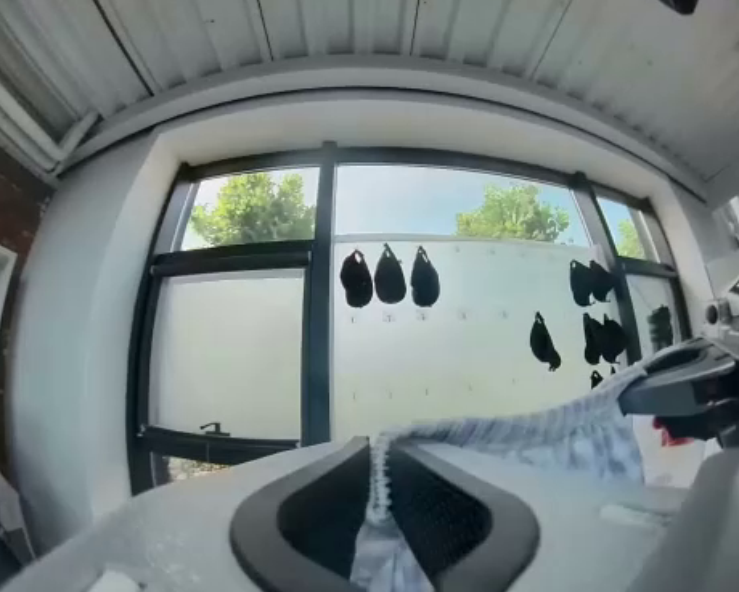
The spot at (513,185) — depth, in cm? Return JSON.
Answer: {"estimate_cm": 131.5}
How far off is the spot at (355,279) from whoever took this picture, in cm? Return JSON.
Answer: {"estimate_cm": 104.2}
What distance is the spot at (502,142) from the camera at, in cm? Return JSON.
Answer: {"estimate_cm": 118.9}
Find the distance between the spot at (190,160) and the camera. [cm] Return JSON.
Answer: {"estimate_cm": 121.5}
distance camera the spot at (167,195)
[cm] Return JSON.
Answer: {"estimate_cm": 112.9}
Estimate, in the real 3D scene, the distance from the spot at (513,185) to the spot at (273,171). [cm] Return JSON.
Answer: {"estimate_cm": 142.0}
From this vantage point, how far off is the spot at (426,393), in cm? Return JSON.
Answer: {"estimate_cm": 93.4}
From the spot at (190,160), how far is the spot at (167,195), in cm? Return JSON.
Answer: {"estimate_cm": 27.4}
